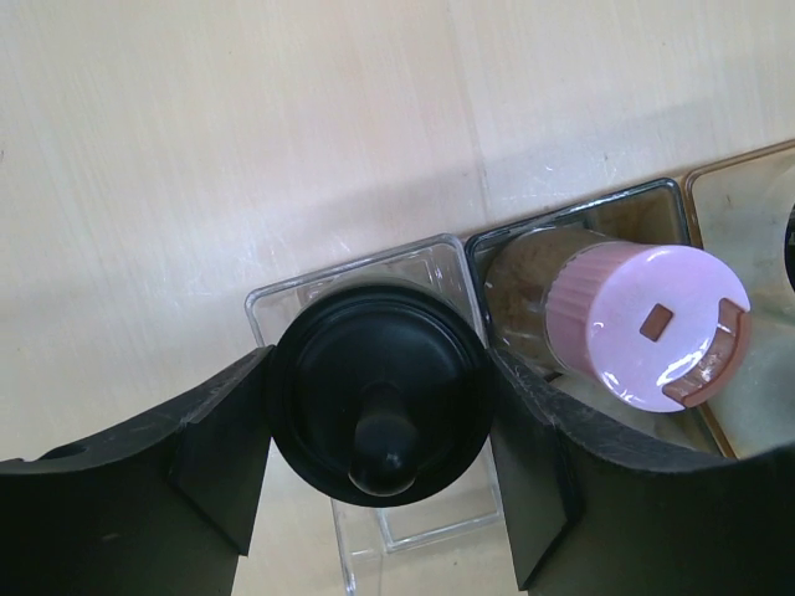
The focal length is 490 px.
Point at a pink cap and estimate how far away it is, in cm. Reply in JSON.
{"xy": [647, 324], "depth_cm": 13.0}
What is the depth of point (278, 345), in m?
0.122
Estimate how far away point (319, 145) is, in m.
0.227
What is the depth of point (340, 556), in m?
0.259
